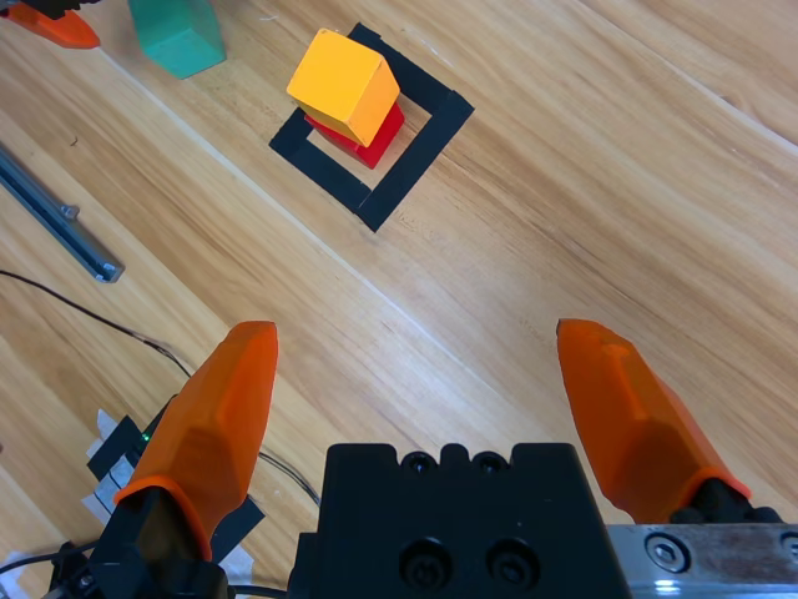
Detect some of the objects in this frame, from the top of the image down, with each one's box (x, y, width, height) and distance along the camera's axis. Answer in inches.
green block: [128, 0, 98, 79]; 12.5 in
black tape square: [269, 24, 205, 208]; 12.5 in
yellow block: [287, 29, 112, 117]; 9.7 in
red block: [305, 104, 100, 64]; 12.2 in
metal rail: [0, 145, 123, 138]; 14.4 in
black tape square: [87, 403, 177, 160]; 14.6 in

